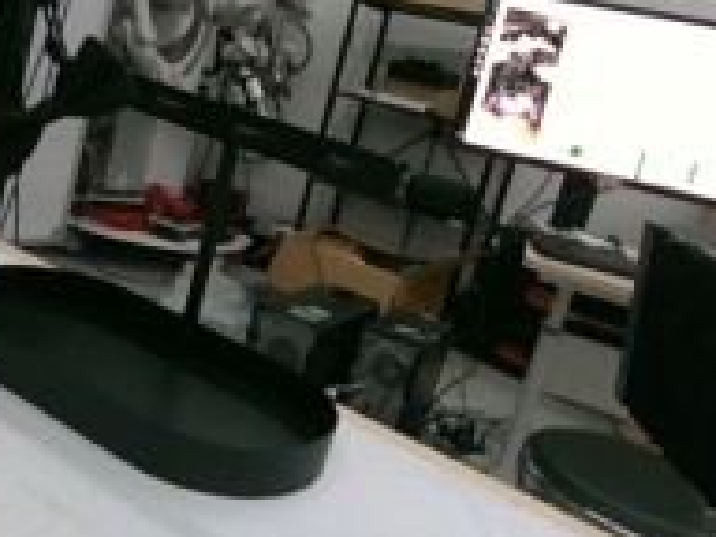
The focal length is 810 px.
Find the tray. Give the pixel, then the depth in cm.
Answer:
[158, 445], 42.3 cm

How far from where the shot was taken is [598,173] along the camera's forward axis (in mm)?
1808

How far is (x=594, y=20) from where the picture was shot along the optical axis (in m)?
1.758

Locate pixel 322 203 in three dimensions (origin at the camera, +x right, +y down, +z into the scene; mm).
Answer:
(-166, -287, 3577)

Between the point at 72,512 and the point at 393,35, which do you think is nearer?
the point at 72,512

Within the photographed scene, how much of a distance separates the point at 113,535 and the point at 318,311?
58.68 inches

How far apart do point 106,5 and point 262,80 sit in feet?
2.809

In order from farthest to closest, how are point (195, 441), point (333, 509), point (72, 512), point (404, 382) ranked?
point (404, 382)
point (333, 509)
point (195, 441)
point (72, 512)

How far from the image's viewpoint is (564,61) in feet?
5.841

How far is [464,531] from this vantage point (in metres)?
0.481

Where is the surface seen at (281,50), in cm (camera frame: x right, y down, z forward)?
(-32.3, -91.1, 335.1)

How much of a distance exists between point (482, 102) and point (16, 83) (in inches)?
38.64

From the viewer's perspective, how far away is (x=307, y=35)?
349.4cm

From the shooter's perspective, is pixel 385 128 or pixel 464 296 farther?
pixel 385 128

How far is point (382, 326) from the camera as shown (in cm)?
198.4

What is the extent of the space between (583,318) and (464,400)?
0.556m

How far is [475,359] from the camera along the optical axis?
2973 mm

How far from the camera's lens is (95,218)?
2889 mm
